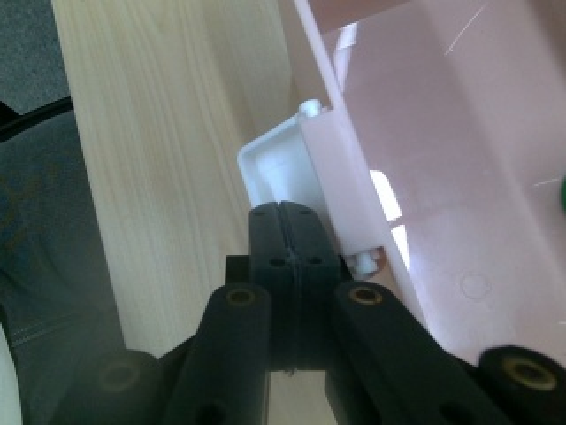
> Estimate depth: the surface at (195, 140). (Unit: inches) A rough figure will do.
Close to 9 inches.
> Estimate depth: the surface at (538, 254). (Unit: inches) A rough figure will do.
Close to 8 inches.
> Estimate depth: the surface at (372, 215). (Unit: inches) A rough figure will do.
Close to 3 inches.
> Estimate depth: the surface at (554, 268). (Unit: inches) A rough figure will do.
Close to 8 inches.
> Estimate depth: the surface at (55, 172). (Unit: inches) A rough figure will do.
Close to 12 inches.
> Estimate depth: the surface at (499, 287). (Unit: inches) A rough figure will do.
Close to 8 inches.
